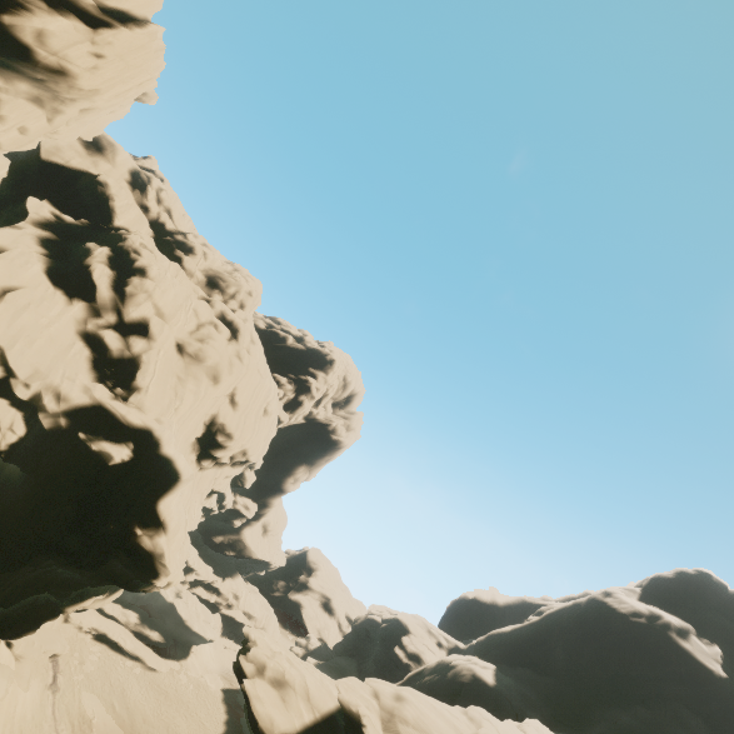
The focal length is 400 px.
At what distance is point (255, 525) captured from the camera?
7217 centimetres

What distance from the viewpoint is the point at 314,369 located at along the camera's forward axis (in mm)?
60051

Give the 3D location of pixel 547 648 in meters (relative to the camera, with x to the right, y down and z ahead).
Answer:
(22.42, 35.06, 48.74)

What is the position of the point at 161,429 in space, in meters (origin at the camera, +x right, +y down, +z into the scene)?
(-12.00, 3.68, 23.61)

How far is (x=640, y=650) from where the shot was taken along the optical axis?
139ft

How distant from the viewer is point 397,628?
53.1 meters

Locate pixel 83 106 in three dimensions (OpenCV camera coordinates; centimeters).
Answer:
(-1982, -1814, 2870)

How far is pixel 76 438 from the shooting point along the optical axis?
2184cm

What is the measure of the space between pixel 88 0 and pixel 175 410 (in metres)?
25.6

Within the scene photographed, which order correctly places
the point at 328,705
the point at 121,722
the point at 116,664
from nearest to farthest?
the point at 328,705
the point at 121,722
the point at 116,664

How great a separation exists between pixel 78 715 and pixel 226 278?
42513mm

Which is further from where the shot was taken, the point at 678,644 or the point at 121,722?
the point at 678,644

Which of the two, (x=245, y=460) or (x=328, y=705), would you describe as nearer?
(x=328, y=705)

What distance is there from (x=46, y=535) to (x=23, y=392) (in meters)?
7.21

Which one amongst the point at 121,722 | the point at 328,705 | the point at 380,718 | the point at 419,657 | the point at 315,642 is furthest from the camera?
the point at 315,642

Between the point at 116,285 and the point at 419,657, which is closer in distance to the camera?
the point at 116,285

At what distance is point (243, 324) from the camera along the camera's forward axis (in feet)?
133

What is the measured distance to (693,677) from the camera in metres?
40.4

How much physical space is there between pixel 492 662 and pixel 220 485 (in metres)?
39.6

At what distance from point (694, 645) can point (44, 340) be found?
66158mm

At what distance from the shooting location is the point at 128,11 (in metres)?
27.0

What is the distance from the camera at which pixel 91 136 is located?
42.3 m

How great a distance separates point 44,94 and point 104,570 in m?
30.2
